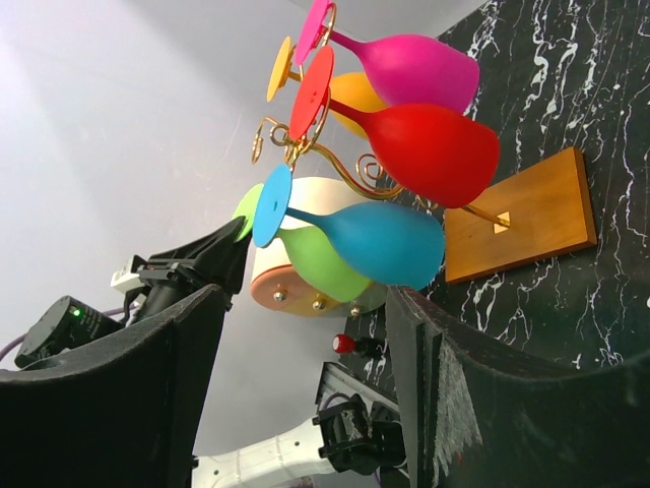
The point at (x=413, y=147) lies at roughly 32.3cm from the camera.
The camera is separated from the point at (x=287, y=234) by 45.2cm.
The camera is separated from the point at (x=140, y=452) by 7.8cm.
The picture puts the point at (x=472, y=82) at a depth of 40.3cm.
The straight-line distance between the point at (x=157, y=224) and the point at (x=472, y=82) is 59.0cm.
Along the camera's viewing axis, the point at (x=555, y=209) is 45.8cm out.
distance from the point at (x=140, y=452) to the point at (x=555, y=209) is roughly 49.2cm
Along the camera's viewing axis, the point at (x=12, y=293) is 65.5cm out.
